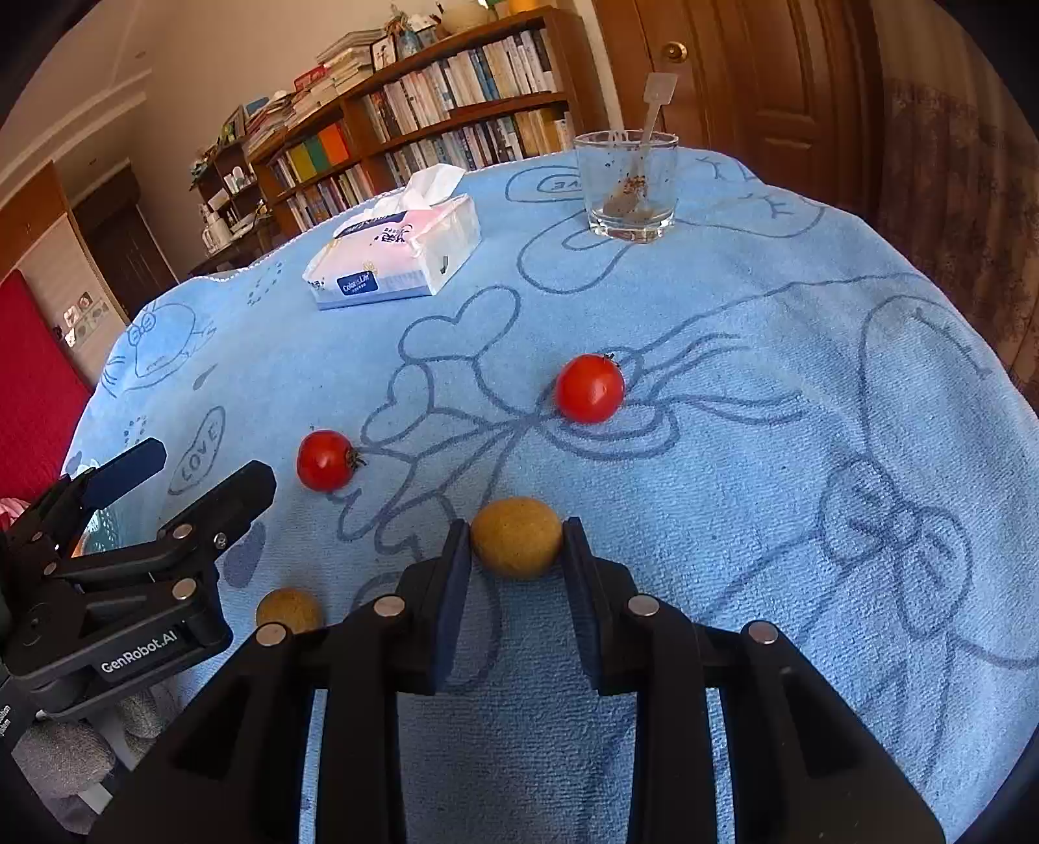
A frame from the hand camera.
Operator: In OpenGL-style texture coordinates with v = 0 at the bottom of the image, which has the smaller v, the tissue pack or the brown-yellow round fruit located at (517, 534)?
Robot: The brown-yellow round fruit.
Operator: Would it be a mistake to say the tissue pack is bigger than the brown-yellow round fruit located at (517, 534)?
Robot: No.
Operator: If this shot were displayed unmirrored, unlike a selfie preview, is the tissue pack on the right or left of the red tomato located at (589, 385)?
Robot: Left.
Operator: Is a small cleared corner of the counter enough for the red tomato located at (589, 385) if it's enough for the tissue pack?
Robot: Yes.
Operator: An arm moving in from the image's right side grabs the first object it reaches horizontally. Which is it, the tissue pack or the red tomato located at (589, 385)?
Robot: The red tomato.
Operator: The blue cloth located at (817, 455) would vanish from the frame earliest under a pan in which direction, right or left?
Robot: Left.
